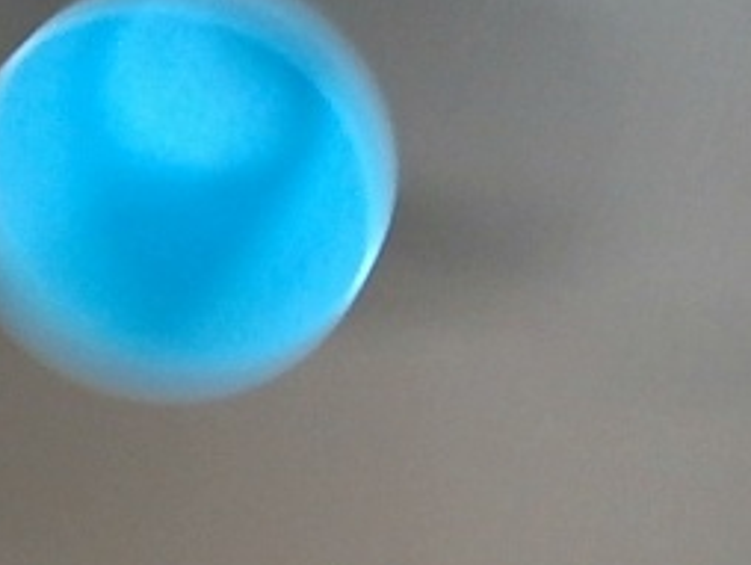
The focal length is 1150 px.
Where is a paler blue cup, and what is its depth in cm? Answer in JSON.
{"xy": [178, 161], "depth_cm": 28.5}
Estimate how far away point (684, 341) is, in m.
0.310
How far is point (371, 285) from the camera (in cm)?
30.7
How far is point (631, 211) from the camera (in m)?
0.295
